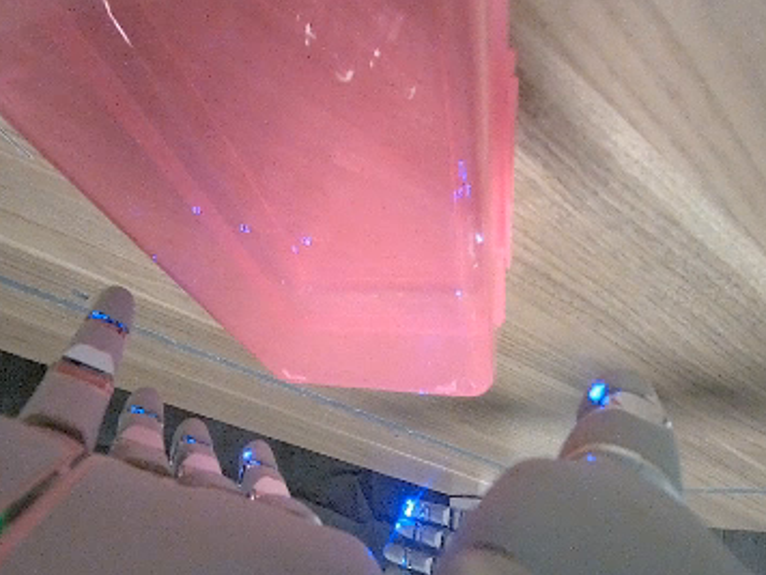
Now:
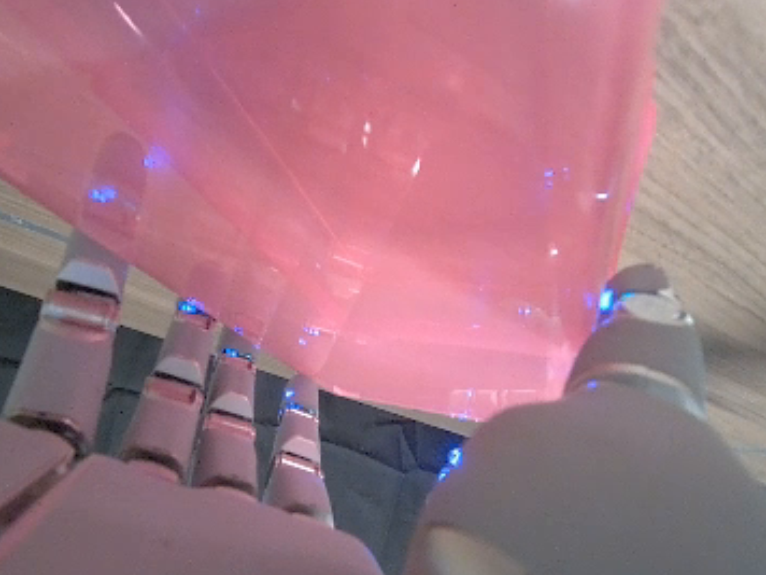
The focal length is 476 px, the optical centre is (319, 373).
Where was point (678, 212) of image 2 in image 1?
[557, 265]
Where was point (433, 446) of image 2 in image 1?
[388, 497]
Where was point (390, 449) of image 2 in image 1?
[347, 501]
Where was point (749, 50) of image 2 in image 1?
[577, 138]
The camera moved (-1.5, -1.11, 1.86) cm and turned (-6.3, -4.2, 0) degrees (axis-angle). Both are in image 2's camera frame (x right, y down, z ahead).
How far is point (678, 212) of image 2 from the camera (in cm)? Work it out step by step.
In image 1: (557, 265)
Lens distortion: small, but non-square pixels can throw off triangulation
Depth ≈ 18.5 cm
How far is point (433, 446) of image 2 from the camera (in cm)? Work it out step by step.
In image 1: (388, 497)
Lens distortion: small, but non-square pixels can throw off triangulation
Depth ≈ 87.3 cm
